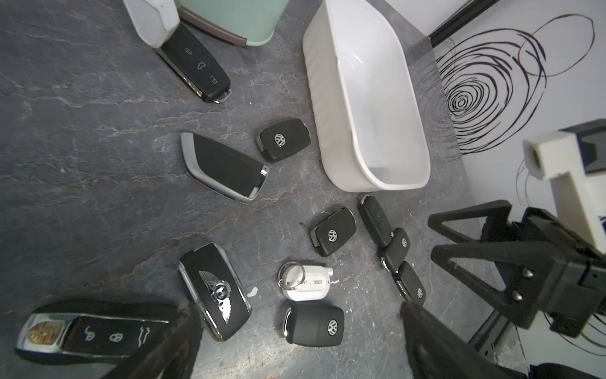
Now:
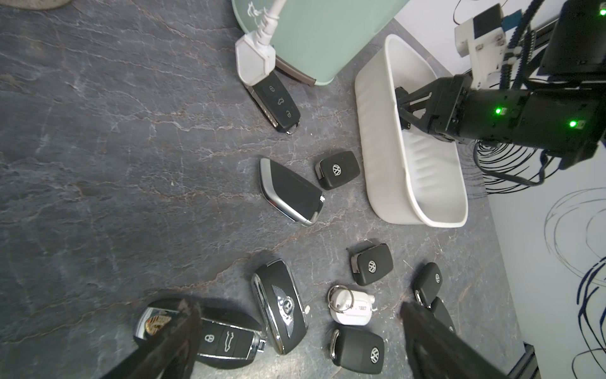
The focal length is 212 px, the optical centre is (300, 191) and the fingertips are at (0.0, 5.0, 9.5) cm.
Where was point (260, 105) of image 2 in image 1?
[178, 72]
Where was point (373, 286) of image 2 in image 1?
[333, 259]
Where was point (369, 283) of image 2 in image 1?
[328, 256]
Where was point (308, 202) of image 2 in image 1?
[245, 177]
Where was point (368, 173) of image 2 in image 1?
[321, 141]
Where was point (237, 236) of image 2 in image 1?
[158, 222]
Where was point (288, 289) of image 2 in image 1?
[223, 272]
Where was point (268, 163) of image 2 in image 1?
[191, 138]
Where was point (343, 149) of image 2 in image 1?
[291, 117]
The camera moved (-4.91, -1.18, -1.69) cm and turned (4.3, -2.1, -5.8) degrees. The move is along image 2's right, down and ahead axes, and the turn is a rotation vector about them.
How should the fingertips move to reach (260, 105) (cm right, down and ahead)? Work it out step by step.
Same point in image 1: (178, 72)
Lens distortion: small
Without the rotation = (178, 72) rotated by (-4.3, 2.1, 5.8) degrees = (204, 84)
Shift in x = 204 - 260 = -56 px
Pixels from centre = 204 - 300 = -96 px
Depth = (focal length * move right - pixels from centre * move ahead) / shift = (212 * (-4.91) - (-96) * (-1.69)) / (-56) = (-1040.92 - 162.24) / (-56) = -1203.16 / (-56) = 21.5 cm
Right of the camera: about -4.0 cm
Down from the camera: about -8.1 cm
From the fingertips = (right, down, depth) - fingertips = (-4.0, -8.1, 21.5) - (0.0, 5.0, 9.5) = (-4.0, -13.1, 12.0) cm
Between the fingers? no
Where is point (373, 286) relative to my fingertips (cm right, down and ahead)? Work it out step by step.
Same point in image 1: (333, 259)
Lens distortion: small
Without the rotation = (333, 259) rotated by (-4.3, 2.1, 5.8) degrees = (334, 281)
Shift in x = 334 - 373 = -39 px
Pixels from centre = 334 - 300 = 34 px
Depth = (focal length * move right - pixels from centre * move ahead) / shift = (212 * (-4.91) - 34 * (-1.69)) / (-39) = (-1040.92 - (-57.46)) / (-39) = -983.46 / (-39) = 25.2 cm
Right of the camera: about 8.7 cm
Down from the camera: about 10.6 cm
From the fingertips = (right, down, depth) - fingertips = (8.7, 10.6, 25.2) - (0.0, 5.0, 9.5) = (8.7, 5.6, 15.7) cm
Between the fingers? no
